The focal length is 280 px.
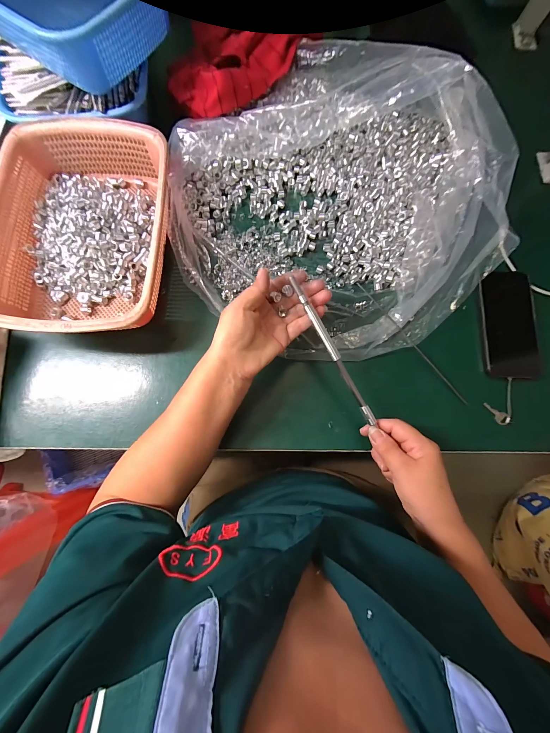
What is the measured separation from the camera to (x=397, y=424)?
12.94 inches

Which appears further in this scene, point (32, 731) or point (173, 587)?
point (173, 587)

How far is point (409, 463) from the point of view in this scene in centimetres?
30.5

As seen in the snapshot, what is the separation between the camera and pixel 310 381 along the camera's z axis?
0.396 m

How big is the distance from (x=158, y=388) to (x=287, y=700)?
0.323m

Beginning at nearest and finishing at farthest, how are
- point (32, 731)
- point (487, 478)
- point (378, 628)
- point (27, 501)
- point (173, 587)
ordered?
point (32, 731) → point (378, 628) → point (173, 587) → point (27, 501) → point (487, 478)

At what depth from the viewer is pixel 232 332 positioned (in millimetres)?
292

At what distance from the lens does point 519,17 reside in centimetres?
48.6

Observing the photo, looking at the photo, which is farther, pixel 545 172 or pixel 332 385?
pixel 545 172

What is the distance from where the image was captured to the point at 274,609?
6.67 inches

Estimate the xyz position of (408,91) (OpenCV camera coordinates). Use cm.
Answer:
(16.1, -33.2, 33.2)

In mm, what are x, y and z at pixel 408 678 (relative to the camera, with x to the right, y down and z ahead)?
(70, 164, 145)

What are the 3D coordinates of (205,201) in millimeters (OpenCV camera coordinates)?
(-107, -255, 424)

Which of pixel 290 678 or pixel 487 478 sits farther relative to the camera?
pixel 487 478

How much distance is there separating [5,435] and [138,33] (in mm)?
537

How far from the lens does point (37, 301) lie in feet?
1.280

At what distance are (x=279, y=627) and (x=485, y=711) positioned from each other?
0.341 feet

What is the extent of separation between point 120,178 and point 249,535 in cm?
51.7

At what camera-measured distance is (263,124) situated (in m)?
0.420

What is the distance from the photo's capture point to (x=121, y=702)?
0.122 m

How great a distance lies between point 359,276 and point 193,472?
1.161 ft

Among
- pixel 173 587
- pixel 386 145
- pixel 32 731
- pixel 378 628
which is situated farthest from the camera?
pixel 386 145

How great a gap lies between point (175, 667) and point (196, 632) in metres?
0.015
